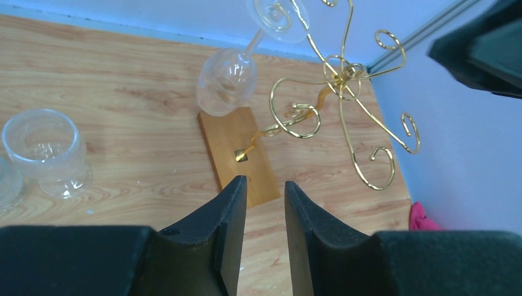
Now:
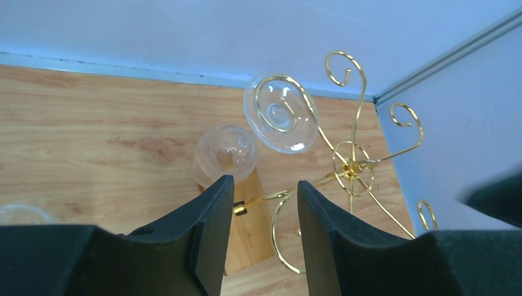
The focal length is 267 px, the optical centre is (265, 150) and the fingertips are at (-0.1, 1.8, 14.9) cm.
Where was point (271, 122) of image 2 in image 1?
[269, 20]
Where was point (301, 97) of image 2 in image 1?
[291, 5]
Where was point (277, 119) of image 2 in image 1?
[274, 18]
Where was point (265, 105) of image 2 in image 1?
[262, 6]
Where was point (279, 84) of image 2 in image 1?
out of view
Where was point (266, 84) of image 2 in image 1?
out of view
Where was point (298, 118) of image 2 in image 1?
[291, 20]
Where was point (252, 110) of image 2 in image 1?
[251, 8]
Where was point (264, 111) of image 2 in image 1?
[262, 10]
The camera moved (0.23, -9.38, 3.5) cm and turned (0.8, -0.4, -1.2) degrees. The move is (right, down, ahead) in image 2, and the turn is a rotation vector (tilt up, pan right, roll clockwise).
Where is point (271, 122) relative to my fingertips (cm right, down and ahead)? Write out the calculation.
Same point in image 1: (269, 20)
Lens distortion: small
Corrected for the turn = (269, 20) rotated by (-0.8, 0.4, 1.2) degrees = (273, 25)
Disparity in y = 25 - 122 = -97 px
Pixels from centre = 25 - 150 = -125 px
Depth = (focal length * move down - pixels from centre * move ahead) / disparity = (267 * (-9.38) - (-125) * 3.5) / (-97) = (-2504.46 - (-437.5)) / (-97) = -2066.96 / (-97) = 21.3 cm
Right of the camera = (x - centre x) * depth / focal length = (271 - 265) * 21.3 / 267 = 0.5 cm
Down from the camera = (y - centre y) * depth / focal length = (122 - 150) * 21.3 / 267 = -2.2 cm
From the fingertips = (right, down, depth) - fingertips = (0.5, -2.2, 21.3) - (-0.1, 1.8, 14.9) = (0.6, -4.0, 6.4) cm
Would closing now pinch that exact spot? no
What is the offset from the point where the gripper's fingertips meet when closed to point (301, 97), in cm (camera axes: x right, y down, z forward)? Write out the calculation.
Same point in image 1: (291, 5)
Lens distortion: small
Corrected for the turn = (291, 5) rotated by (-0.8, 0.4, 1.2) degrees = (296, 10)
Disparity in y = 10 - 97 = -87 px
Pixels from centre = 10 - 150 = -140 px
Depth = (focal length * move down - pixels from centre * move ahead) / disparity = (267 * (-9.38) - (-140) * 3.5) / (-87) = (-2504.46 - (-490)) / (-87) = -2014.46 / (-87) = 23.2 cm
Right of the camera = (x - centre x) * depth / focal length = (301 - 265) * 23.2 / 267 = 3.1 cm
Down from the camera = (y - centre y) * depth / focal length = (97 - 150) * 23.2 / 267 = -4.6 cm
From the fingertips = (right, down, depth) - fingertips = (3.1, -4.6, 23.2) - (-0.1, 1.8, 14.9) = (3.2, -6.4, 8.3) cm
Would closing now pinch that exact spot? no
